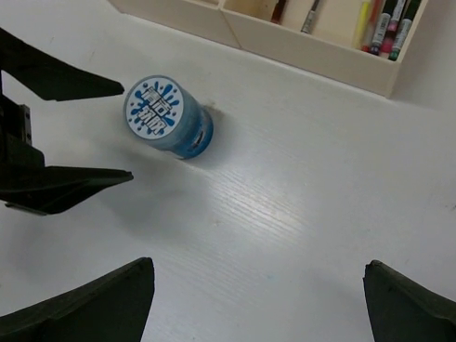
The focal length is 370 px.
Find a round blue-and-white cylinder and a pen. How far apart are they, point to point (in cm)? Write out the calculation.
Round blue-and-white cylinder: at (165, 116), depth ≈ 33.0 cm
Pen: at (307, 20), depth ≈ 37.3 cm
Offset in the image plane ≈ 17.4 cm
Depth offset = 37.3 − 33.0 = 4.3 cm
Distance = √(offset in the image plane² + depth offset²) = √(17.4² + 4.3²) = 17.9 cm
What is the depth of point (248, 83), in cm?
38.9
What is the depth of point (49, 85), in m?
0.314
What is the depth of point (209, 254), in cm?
38.6
